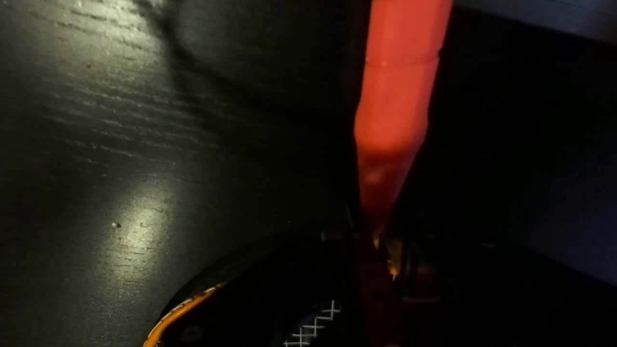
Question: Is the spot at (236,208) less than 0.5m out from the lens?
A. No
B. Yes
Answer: B.

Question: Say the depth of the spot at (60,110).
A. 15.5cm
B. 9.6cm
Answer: A.

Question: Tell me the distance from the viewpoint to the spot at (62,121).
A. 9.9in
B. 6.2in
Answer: B.

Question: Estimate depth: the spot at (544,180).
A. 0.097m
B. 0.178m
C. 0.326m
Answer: B.

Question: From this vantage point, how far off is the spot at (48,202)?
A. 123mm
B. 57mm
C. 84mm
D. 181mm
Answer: D.

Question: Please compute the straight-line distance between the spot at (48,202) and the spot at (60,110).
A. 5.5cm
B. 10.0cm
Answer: A.

